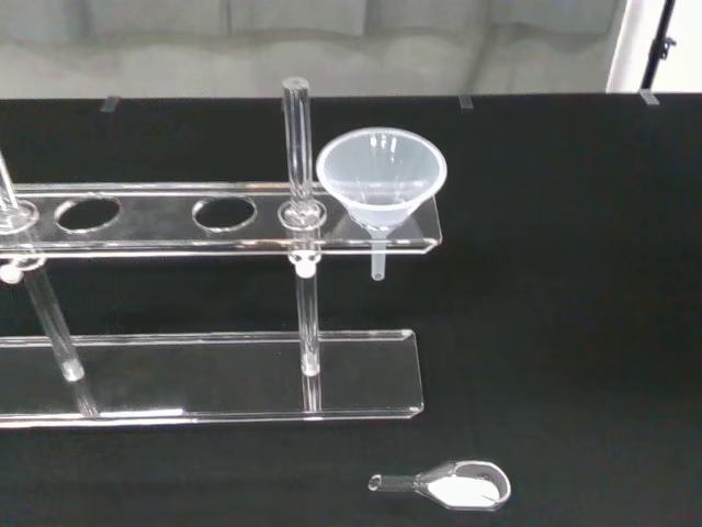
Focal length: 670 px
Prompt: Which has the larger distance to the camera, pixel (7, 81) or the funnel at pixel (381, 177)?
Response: Pixel (7, 81) is the farther one.

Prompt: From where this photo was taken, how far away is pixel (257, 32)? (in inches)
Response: 45.3 in, roughly.

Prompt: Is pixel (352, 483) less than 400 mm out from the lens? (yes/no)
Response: No.

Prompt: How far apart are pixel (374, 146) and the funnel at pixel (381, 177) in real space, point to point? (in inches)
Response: That's roughly 0.9 in.

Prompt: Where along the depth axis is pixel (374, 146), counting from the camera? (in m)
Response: Roughly 0.490 m from the viewpoint.

